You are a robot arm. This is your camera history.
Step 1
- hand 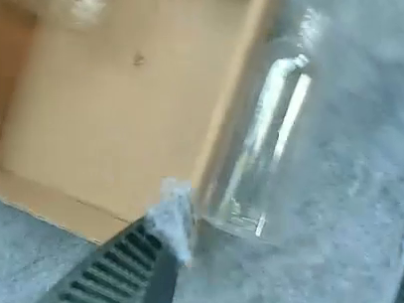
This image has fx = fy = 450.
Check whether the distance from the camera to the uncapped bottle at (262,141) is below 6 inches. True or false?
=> False.
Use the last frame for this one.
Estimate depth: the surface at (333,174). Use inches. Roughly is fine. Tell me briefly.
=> The depth of the surface at (333,174) is 9 inches.
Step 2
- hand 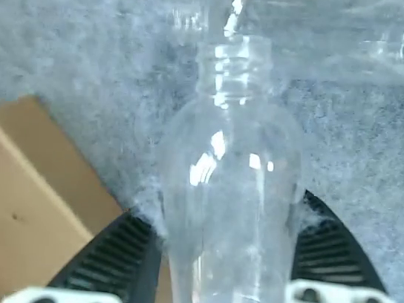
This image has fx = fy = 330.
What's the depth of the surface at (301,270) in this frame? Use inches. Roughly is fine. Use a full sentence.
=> Along the camera's viewing axis, the surface at (301,270) is 3 inches out.
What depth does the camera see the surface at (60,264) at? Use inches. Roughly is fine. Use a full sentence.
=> The surface at (60,264) lies at roughly 9 inches from the camera.
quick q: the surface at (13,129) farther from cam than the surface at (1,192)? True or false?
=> False.
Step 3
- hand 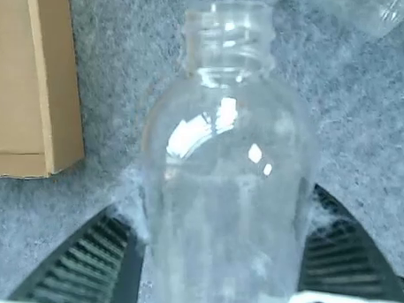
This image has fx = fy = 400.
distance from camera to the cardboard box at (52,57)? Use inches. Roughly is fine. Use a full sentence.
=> The picture puts the cardboard box at (52,57) at a depth of 8 inches.
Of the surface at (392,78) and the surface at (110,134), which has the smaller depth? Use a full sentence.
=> The nearer to the camera, of the surface at (392,78) and the surface at (110,134), is the surface at (392,78).
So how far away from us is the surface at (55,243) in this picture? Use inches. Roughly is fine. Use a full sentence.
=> Along the camera's viewing axis, the surface at (55,243) is 11 inches out.
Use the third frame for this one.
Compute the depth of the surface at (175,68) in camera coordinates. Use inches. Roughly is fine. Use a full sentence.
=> The distance between the lens and the surface at (175,68) is 9 inches.
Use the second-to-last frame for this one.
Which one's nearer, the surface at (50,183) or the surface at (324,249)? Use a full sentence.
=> The surface at (50,183) and the surface at (324,249) differ in depth, and the closer of them is the surface at (324,249).
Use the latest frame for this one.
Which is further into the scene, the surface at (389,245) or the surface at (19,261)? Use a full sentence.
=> When the surface at (389,245) and the surface at (19,261) are compared by camera distance, the farther is the surface at (19,261).
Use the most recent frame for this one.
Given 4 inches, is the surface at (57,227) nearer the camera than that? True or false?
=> False.
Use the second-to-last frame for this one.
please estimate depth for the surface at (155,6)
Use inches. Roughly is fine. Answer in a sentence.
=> The camera's distance to the surface at (155,6) comes out to 6 inches.
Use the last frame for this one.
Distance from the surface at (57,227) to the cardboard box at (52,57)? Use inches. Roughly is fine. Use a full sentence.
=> As the crow flies, the cardboard box at (52,57) to the surface at (57,227) is 5 inches.
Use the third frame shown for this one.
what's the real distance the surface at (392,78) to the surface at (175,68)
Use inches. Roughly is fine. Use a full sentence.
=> The surface at (175,68) lies at a distance from the surface at (392,78) of about 5 inches.
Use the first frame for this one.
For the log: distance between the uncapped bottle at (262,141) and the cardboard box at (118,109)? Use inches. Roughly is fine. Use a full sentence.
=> From the uncapped bottle at (262,141) to the cardboard box at (118,109) it is 3 inches.
